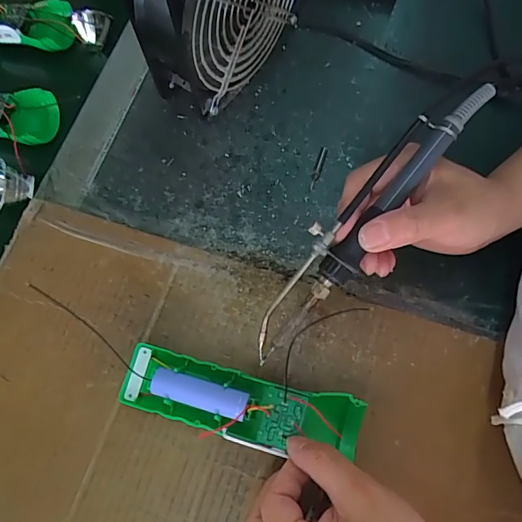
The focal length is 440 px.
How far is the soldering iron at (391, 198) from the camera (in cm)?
26.1
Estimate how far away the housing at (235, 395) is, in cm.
28.7
